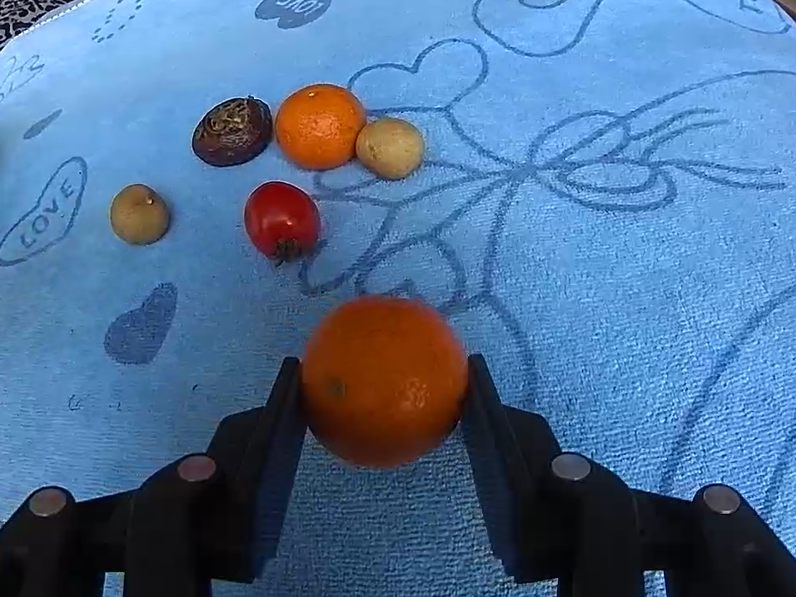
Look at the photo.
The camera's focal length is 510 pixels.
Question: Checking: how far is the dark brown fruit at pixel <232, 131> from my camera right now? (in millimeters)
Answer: roughly 229 millimeters

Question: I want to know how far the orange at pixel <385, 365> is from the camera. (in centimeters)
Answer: roughly 10.2 centimeters

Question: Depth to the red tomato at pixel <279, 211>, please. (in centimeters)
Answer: roughly 17.7 centimeters

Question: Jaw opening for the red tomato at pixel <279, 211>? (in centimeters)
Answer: roughly 2.6 centimeters

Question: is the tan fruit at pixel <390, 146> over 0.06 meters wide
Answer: no

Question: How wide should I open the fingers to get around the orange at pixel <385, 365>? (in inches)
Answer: roughly 1.4 inches

